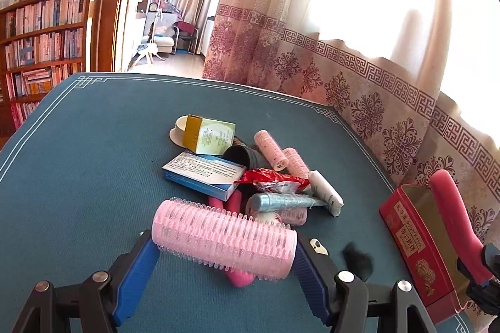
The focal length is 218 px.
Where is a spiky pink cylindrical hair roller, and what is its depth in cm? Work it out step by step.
Location: (225, 239)
Edge pixels: (216, 268), (229, 212)
Apparent size = sqrt((229 - 216)^2 + (268 - 212)^2) = 57 px
Real size ≈ 2.7 cm
Depth = focal length * real size / apparent size = 218 * 2.7 / 57 = 10.3 cm
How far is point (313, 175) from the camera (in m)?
0.263
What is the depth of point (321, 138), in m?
0.443
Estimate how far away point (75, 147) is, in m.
0.262
